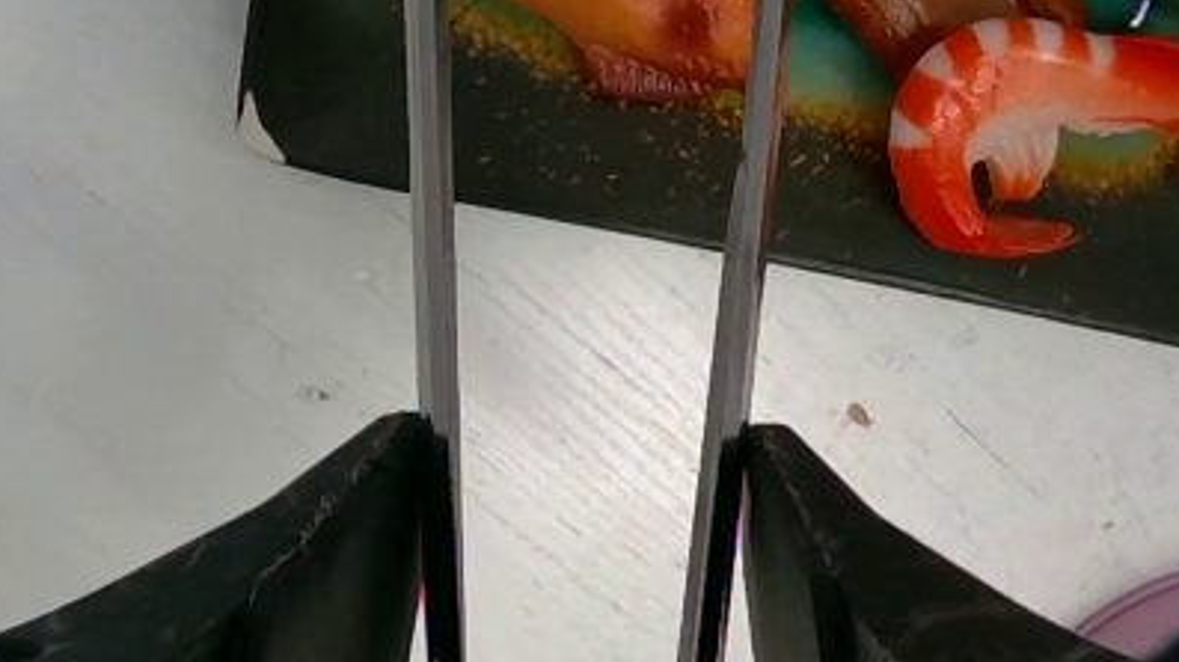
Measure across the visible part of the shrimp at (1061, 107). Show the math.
Actual span ≈ 5.5 cm
Edge pixels: (905, 205), (1172, 39)
Span in pixels = sqrt((1172 - 905)^2 + (205 - 39)^2) = 314 px
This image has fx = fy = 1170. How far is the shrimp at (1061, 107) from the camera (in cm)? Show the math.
Depth = focal length * actual span / span in pixels = 1170 * 5.5 / 314 = 20.5 cm
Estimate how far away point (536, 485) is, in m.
0.264
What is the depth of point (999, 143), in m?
0.211
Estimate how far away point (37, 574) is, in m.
0.261
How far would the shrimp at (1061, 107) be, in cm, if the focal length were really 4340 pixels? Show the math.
Depth = focal length * actual span / span in pixels = 4340 * 5.5 / 314 = 76.0 cm
